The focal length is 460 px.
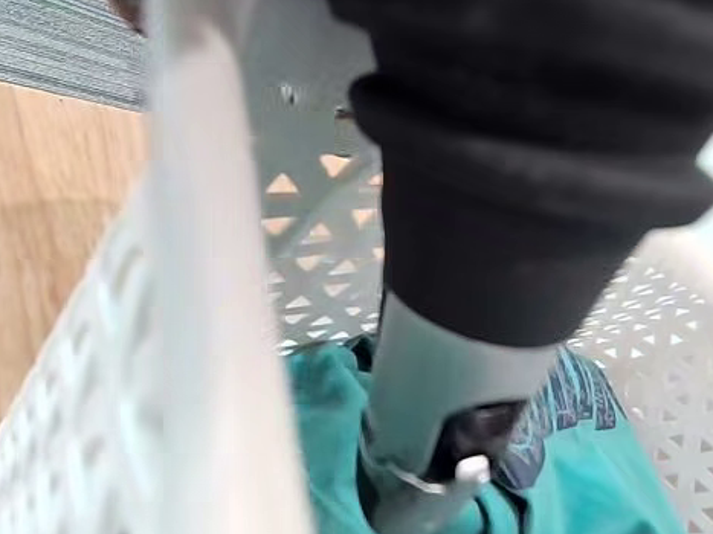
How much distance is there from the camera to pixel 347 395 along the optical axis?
14.8 cm

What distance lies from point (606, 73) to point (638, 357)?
0.888 ft

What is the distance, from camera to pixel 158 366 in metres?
0.043

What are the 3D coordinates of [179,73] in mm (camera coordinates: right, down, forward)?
(-19, -20, 46)

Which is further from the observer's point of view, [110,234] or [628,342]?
[628,342]

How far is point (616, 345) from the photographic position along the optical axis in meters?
0.269

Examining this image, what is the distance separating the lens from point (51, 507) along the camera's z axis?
0.071 meters

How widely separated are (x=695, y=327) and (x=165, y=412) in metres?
0.289

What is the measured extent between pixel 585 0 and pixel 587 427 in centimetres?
21.5

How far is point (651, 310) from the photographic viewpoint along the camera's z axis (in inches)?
10.17

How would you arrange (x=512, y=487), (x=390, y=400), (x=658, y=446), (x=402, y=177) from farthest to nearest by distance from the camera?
(x=658, y=446)
(x=512, y=487)
(x=390, y=400)
(x=402, y=177)

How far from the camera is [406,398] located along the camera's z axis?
6.8 centimetres

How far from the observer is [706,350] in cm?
25.2

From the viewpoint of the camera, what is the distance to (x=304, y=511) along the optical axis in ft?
0.141

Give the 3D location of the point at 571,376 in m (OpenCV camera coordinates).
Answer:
(0.097, 0.049, 0.220)

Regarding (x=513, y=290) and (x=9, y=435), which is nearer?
(x=513, y=290)

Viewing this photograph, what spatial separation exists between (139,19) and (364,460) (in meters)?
0.078

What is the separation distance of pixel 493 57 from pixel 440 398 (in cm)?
4.4

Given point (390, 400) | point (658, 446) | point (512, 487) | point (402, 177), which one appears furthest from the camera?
point (658, 446)

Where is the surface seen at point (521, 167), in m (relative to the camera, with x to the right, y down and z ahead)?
(0.015, -0.009, 0.042)

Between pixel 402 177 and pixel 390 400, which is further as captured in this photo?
pixel 390 400

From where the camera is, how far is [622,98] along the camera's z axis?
0.134ft

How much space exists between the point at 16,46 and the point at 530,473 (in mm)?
881
